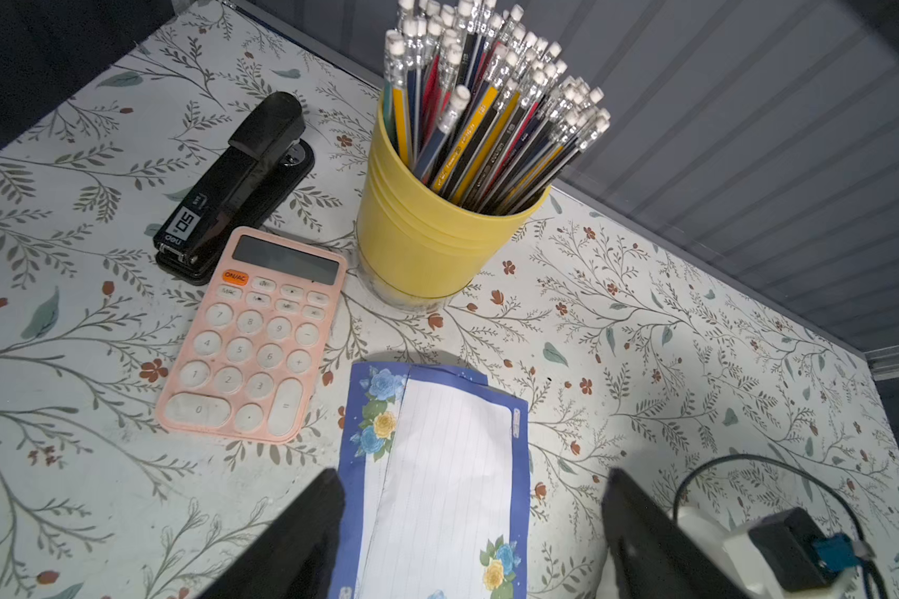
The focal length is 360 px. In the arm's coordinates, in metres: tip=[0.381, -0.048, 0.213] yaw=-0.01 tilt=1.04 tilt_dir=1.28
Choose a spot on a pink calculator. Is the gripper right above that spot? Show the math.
Pink calculator: pixel (256, 341)
Spot straight below the gripper: (355, 492)
Gap right in the picture ≈ -0.084 m
Gap up in the picture ≈ 0.087 m
Picture right, in the arm's axes = (cos(yaw), sin(yaw)) = (cos(-0.01), sin(-0.01)) = (1.000, -0.010)
Picture up, in the arm's axes = (-sin(yaw), cos(yaw)) = (0.010, 1.000)
Move = gap right * picture right + gap up * picture up = -0.084 * (1.000, -0.010) + 0.087 * (0.010, 1.000) = (-0.083, 0.088) m
New position = tip + move = (0.381, -0.048) + (-0.083, 0.088) = (0.298, 0.040) m
Distance to move = sqrt((-0.083)^2 + 0.088^2) = 0.121 m
Lined up (within 0.02 m)? 0.121 >= 0.02, so no
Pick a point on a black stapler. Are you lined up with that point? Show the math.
Black stapler: pixel (238, 183)
Spot straight below the gripper: (355, 492)
Gap right in the picture ≈ -0.118 m
Gap up in the picture ≈ 0.183 m
Picture right, in the arm's axes = (cos(yaw), sin(yaw)) = (cos(-0.01), sin(-0.01)) = (1.000, -0.010)
Picture up, in the arm's axes = (-sin(yaw), cos(yaw)) = (0.010, 1.000)
Move = gap right * picture right + gap up * picture up = -0.118 * (1.000, -0.010) + 0.183 * (0.010, 1.000) = (-0.116, 0.184) m
New position = tip + move = (0.381, -0.048) + (-0.116, 0.184) = (0.265, 0.136) m
Distance to move = sqrt((-0.116)^2 + 0.184^2) = 0.218 m
Lined up (within 0.02 m)? 0.218 >= 0.02, so no
